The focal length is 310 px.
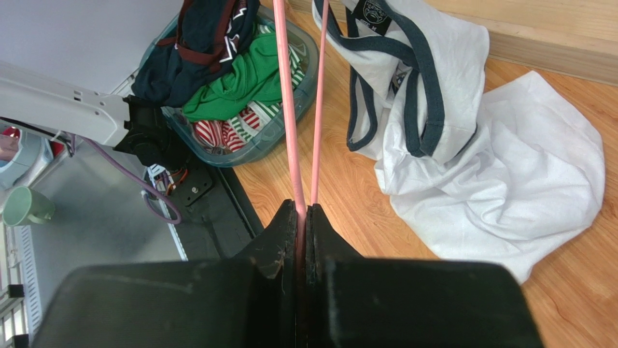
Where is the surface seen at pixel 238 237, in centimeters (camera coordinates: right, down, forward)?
(-10.7, 10.3, 50.1)

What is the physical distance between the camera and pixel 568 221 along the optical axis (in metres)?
0.320

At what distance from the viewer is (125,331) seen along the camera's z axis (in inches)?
1.19

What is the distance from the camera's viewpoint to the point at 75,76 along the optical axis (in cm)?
66.4

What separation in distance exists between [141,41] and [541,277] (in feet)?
2.652

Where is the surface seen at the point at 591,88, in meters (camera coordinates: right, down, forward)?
(0.352, -0.103, 0.378)

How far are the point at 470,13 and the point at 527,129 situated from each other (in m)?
0.201

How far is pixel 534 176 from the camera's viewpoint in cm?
35.5

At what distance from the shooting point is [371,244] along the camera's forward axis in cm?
42.3

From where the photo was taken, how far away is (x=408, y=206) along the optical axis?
38.9 centimetres

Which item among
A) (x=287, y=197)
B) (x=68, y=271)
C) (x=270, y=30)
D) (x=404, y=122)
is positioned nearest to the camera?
(x=404, y=122)

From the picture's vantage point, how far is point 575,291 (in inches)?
12.93

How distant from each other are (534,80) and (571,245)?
0.205 m

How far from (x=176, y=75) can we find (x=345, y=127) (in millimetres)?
296

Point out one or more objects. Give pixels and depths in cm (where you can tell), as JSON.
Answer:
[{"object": "shirt", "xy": [493, 181], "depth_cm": 33.9}, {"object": "hanger", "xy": [289, 108]}]

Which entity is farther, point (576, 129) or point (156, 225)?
point (156, 225)

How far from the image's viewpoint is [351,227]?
1.443 feet

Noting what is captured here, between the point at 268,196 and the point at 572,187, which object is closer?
the point at 572,187
